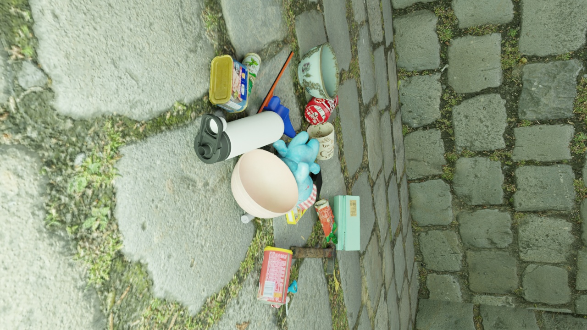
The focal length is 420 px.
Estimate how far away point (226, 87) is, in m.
0.79
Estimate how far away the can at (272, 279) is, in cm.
96.3
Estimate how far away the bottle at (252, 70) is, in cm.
89.7
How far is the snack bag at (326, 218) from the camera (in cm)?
132.0
